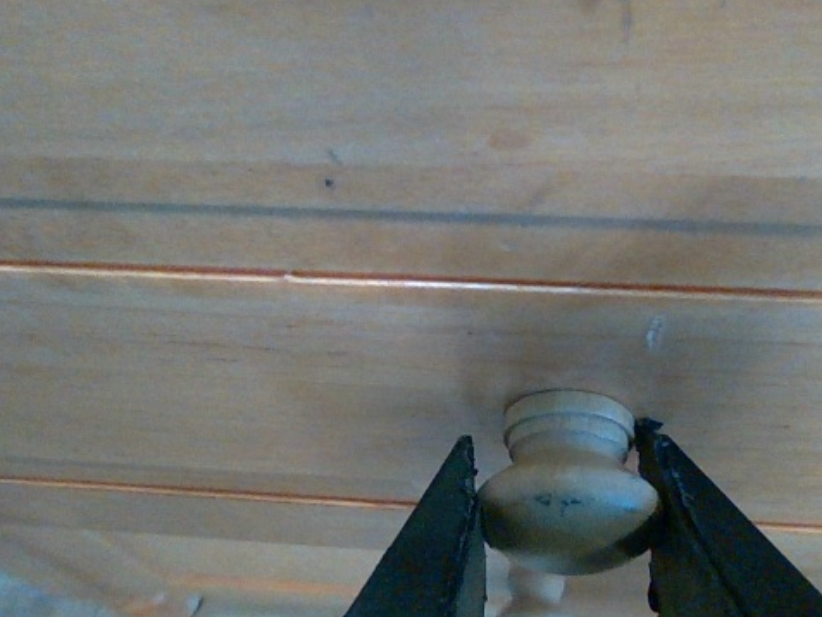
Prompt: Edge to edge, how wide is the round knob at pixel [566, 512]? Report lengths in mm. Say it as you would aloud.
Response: Nineteen millimetres

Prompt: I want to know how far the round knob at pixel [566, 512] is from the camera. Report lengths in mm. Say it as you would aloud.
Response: Eighty millimetres

